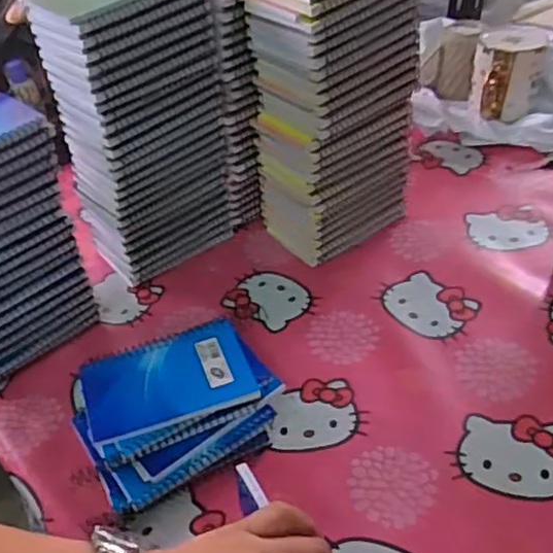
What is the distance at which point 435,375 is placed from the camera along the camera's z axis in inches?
22.96

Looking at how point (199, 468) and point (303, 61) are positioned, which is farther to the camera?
point (303, 61)

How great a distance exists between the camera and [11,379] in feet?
1.944

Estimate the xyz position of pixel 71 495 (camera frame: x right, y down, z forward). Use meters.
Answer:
(-0.164, 0.175, 0.518)

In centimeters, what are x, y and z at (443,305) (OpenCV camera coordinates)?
(15.4, 2.7, 64.2)

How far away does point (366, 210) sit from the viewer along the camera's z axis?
0.698m

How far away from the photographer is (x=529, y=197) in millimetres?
754

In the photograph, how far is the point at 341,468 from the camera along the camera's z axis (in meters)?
0.520

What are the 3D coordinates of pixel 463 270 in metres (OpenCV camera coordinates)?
(0.181, -0.006, 0.671)

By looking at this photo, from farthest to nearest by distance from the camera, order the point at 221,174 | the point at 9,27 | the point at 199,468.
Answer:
1. the point at 9,27
2. the point at 221,174
3. the point at 199,468

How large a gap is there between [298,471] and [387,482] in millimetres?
67

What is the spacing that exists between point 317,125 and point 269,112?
0.224 ft

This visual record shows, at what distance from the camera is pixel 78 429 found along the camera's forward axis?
20.79 inches

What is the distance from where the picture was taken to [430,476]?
513 millimetres

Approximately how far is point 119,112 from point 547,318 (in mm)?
420

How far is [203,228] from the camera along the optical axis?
71.1 centimetres

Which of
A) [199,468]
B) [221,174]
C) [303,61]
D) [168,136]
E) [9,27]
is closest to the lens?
[199,468]

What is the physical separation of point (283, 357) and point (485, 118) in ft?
1.434

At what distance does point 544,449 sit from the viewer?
1.732 ft

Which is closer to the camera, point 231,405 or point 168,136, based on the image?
point 231,405

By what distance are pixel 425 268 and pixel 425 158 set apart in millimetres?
187

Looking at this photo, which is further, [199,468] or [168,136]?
[168,136]

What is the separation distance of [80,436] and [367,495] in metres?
0.231
